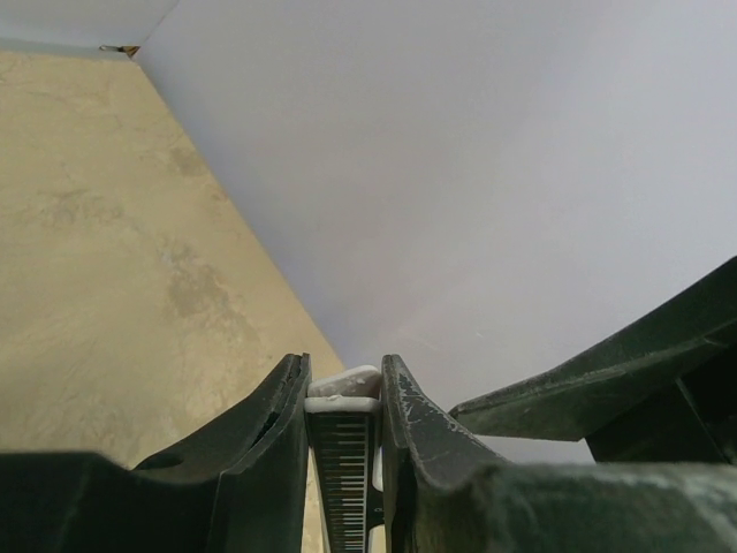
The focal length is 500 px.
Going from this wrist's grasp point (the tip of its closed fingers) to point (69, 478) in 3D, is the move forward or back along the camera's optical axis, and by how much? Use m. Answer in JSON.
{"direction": "back", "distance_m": 0.115}

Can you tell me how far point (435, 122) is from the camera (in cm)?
58.2

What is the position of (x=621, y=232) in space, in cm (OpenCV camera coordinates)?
(28.4, -5.0, 55.0)

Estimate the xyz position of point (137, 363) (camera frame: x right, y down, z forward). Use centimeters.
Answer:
(-20.7, 7.8, 44.3)

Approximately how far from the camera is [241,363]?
53.8cm

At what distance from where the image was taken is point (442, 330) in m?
0.66

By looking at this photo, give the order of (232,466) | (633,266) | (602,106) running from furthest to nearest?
(633,266) > (602,106) > (232,466)

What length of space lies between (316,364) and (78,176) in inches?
13.29

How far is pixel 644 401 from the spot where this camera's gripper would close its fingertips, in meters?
0.13

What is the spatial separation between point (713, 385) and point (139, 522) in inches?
7.97

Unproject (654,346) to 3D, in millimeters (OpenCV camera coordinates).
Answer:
(102, 25, 175)

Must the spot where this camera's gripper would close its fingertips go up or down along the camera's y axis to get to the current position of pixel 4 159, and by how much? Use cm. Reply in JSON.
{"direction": "up", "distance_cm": 12.9}

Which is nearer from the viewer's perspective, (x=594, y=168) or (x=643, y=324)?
(x=643, y=324)

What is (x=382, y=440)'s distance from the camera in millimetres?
125

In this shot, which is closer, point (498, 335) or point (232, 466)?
point (232, 466)

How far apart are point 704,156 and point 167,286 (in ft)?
1.87

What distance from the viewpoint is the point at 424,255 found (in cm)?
63.4

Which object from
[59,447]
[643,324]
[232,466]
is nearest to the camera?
[232,466]

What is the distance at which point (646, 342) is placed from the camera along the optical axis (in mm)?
177

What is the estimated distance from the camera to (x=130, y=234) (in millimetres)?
505

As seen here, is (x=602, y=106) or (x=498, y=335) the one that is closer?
(x=602, y=106)

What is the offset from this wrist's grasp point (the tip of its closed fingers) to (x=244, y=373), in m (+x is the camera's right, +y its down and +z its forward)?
(-0.127, 0.079, 0.386)

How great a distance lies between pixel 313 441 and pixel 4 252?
15.43 inches

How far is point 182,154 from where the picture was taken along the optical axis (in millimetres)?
626

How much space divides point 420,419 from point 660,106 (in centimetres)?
54.4

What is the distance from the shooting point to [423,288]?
648 mm

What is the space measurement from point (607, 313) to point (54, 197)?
1.958ft
